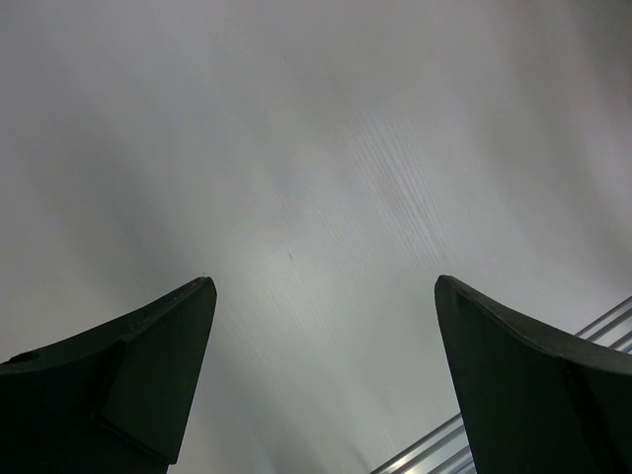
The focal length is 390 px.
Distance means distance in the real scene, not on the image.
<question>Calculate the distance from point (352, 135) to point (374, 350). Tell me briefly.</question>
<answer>approx 22.9 centimeters</answer>
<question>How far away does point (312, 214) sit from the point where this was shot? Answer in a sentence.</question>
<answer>That's 38.5 centimeters.</answer>
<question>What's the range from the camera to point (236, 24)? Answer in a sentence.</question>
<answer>It's roughly 34.5 centimeters from the lens.</answer>
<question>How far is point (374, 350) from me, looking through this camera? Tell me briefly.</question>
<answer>Close to 42.2 centimeters.</answer>
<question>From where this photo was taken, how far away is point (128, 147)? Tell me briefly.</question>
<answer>Approximately 34.0 centimeters.</answer>
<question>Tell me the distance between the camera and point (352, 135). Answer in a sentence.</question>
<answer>Its depth is about 38.3 centimeters.</answer>
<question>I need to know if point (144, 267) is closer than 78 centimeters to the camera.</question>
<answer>yes</answer>
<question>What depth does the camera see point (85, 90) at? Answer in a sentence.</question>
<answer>Its depth is about 32.6 centimeters.</answer>
